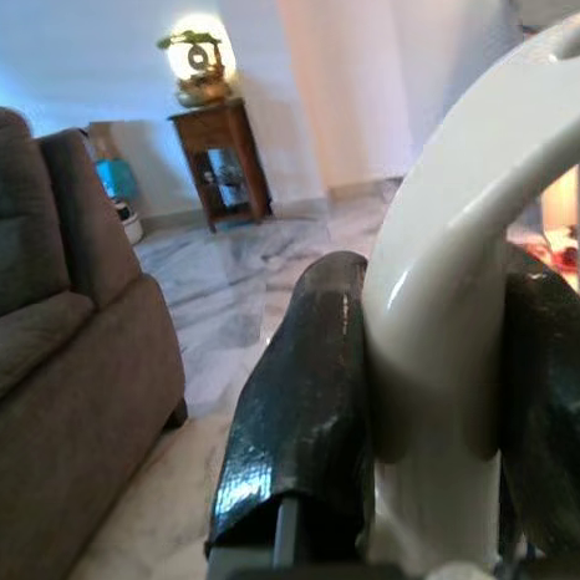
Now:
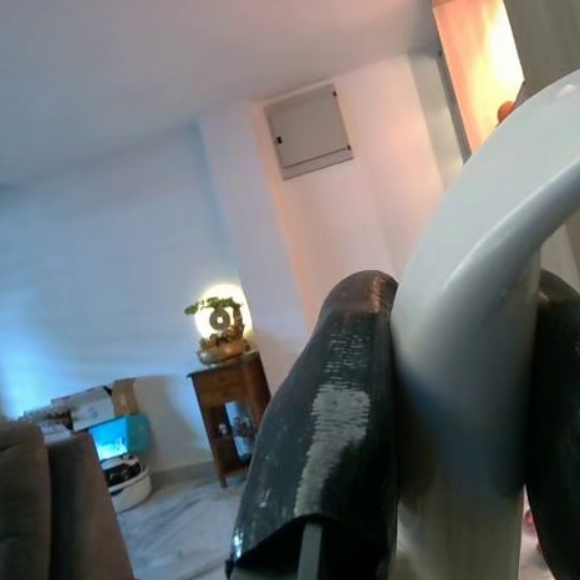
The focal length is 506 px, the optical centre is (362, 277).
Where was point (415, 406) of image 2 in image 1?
on the gripper
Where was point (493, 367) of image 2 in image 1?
on the gripper
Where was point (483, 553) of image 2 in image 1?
on the gripper
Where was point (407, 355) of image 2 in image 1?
moved
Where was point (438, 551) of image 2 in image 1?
on the gripper
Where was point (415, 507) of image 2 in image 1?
on the gripper
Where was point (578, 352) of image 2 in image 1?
on the gripper
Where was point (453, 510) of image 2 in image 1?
on the gripper
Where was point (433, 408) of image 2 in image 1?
on the gripper
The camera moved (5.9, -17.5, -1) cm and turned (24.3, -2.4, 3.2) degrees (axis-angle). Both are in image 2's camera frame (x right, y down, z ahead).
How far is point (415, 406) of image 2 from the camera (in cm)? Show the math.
Match in image 1: it moves with the camera, so can't triangulate
Depth ≈ 6.8 cm
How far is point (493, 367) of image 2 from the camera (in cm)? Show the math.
Match in image 1: it moves with the camera, so can't triangulate
Depth ≈ 6.3 cm
